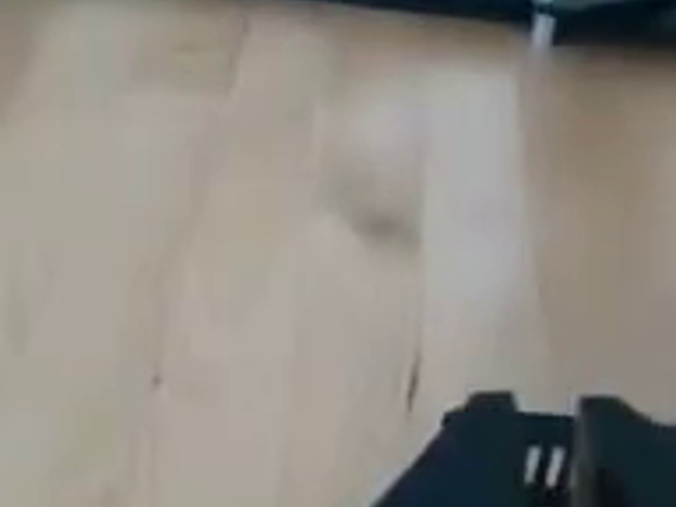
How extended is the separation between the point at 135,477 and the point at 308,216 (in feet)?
0.491

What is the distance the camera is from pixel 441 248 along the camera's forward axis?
0.469 m

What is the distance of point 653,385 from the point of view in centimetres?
41.6

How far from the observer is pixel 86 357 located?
0.406 metres

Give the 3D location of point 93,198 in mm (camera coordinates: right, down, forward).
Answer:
(-98, -22, 477)

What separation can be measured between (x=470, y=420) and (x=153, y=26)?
523 millimetres

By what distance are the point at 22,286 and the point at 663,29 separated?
375 millimetres

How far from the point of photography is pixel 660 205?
506 mm

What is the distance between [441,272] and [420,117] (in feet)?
0.376

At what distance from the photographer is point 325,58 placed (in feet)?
1.912

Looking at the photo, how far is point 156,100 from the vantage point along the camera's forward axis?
0.540 meters

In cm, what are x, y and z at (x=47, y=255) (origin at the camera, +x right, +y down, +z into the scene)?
(-10.9, 0.1, 44.7)

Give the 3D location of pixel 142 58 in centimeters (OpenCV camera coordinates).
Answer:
(-9.3, -9.5, 56.8)

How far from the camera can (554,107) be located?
56.4 cm

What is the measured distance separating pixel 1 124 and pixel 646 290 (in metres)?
0.286

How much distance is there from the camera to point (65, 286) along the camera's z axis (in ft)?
1.428

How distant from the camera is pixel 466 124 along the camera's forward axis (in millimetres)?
543

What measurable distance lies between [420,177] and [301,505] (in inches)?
7.43
